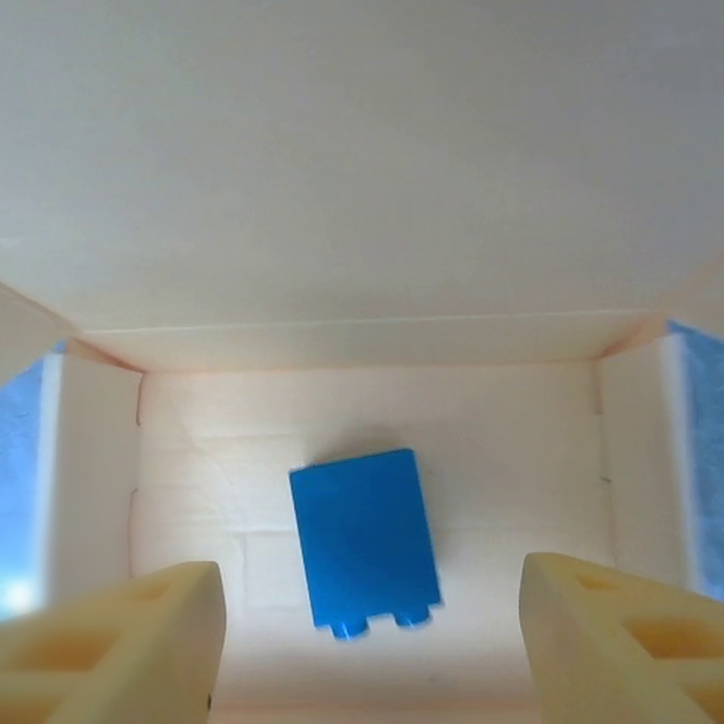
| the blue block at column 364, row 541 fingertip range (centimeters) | 5.1 |
